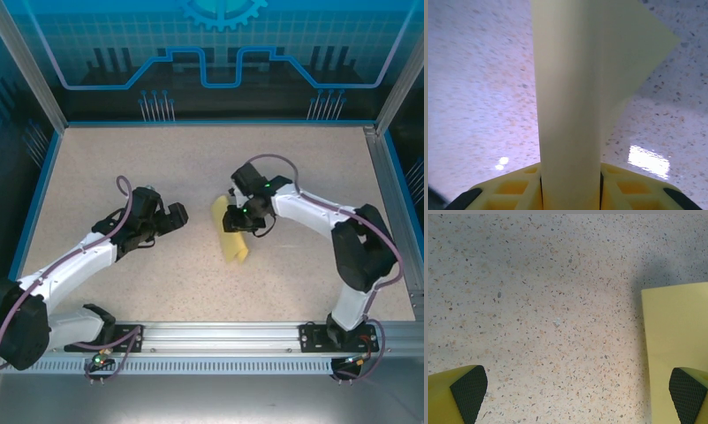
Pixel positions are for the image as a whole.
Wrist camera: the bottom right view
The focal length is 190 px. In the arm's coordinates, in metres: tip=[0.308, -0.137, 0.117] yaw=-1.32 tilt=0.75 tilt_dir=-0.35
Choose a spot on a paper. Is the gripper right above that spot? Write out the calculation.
Paper: at (684, 329)
Going straight down, the gripper lands at: (526, 351)
Gap right in the image ~ 0.168 m
Gap up in the image ~ 0.022 m
Image right, in the arm's axes = (cos(yaw), sin(yaw)) = (cos(-1.32), sin(-1.32)) = (0.248, -0.969)
Image up, in the arm's axes = (-sin(yaw), cos(yaw)) = (0.969, 0.248)
Move = gap right * image right + gap up * image up = 0.168 * (0.248, -0.969) + 0.022 * (0.969, 0.248) = (0.063, -0.157) m
Target = tip + move = (0.308, -0.137) + (0.063, -0.157) = (0.371, -0.294) m
Distance to move = sqrt(0.063**2 + (-0.157)**2) = 0.169 m
Lined up (within 0.02 m)? 0.169 >= 0.02, so no
